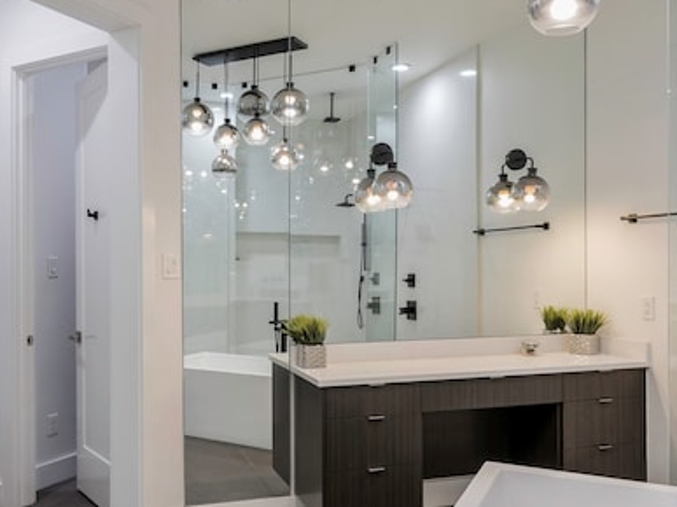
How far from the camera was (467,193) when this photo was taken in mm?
3752

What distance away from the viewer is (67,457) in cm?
363

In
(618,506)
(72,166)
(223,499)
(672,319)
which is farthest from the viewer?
(72,166)

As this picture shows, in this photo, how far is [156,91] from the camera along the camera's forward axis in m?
2.77

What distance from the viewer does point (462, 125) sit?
380cm

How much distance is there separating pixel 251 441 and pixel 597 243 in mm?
2285

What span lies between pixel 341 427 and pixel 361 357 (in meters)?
0.60

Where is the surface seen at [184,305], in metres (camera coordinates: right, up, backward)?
(-0.77, -0.26, -2.99)

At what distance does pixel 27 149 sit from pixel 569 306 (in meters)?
3.23

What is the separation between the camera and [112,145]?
288 centimetres

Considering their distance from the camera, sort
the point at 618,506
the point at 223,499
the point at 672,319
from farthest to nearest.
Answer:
the point at 223,499, the point at 618,506, the point at 672,319

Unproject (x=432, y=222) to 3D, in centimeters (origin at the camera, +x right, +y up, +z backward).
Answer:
(54, 18, -367)

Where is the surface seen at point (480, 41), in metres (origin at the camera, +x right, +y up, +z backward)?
(0.84, 1.27, -3.80)

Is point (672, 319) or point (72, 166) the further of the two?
point (72, 166)

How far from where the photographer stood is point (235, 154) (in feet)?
11.3

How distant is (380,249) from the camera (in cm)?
361

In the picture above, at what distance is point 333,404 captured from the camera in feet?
9.11

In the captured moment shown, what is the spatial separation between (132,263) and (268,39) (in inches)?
58.5

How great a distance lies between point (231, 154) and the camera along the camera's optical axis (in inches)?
135

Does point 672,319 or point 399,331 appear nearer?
point 672,319

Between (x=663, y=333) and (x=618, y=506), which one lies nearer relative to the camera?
(x=618, y=506)

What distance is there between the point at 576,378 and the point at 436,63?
1947 millimetres

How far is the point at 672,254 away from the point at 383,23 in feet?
9.27
